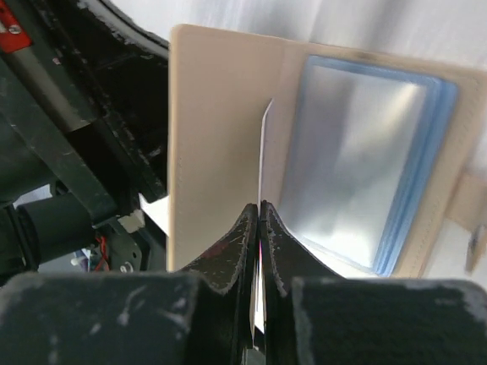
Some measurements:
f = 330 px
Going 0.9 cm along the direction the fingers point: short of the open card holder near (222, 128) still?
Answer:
yep
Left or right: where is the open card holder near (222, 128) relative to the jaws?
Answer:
Left, I think.
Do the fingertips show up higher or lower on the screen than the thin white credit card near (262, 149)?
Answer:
The fingertips are lower in the camera image.
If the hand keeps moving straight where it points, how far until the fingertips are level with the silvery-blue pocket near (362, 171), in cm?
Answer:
The silvery-blue pocket near (362, 171) is 2.2 cm ahead.
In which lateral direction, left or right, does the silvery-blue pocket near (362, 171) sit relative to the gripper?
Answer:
Right.
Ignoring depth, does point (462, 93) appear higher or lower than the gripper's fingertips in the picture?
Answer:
In the picture, point (462, 93) appears higher than the gripper's fingertips.
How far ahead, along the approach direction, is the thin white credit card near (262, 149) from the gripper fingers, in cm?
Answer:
About 3.1 cm along the axis.
